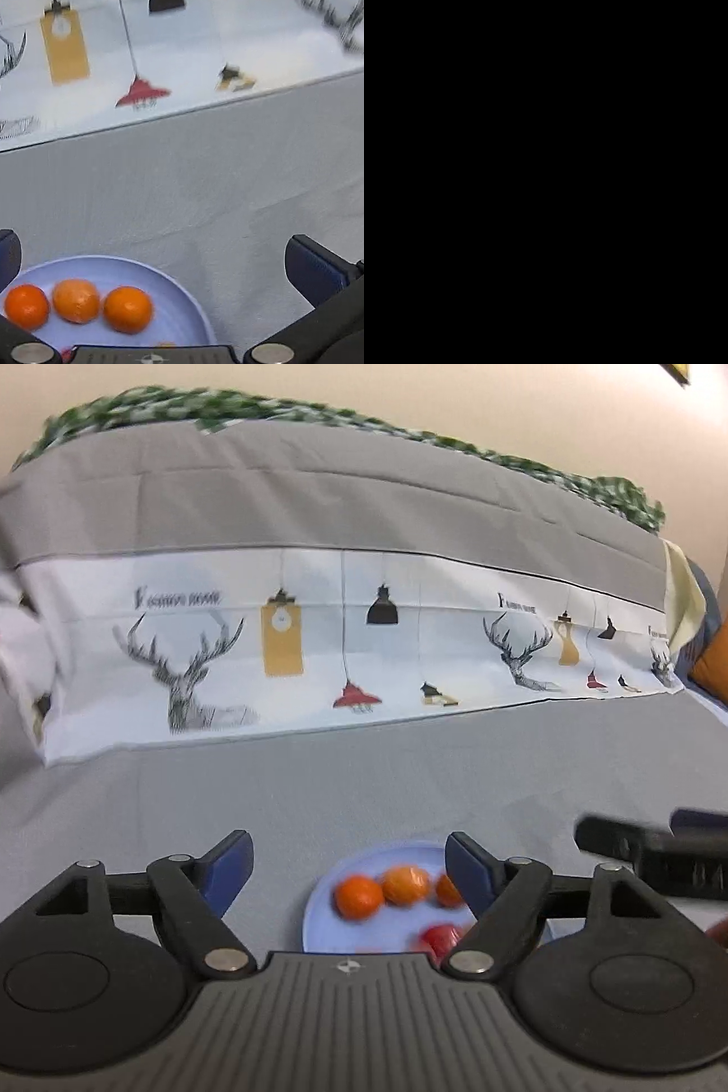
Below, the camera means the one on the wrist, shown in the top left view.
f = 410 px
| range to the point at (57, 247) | 373 millimeters |
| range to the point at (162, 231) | 375 millimeters |
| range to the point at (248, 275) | 323 millimeters |
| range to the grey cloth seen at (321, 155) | 430 millimeters |
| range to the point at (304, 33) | 615 millimeters |
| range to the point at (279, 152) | 444 millimeters |
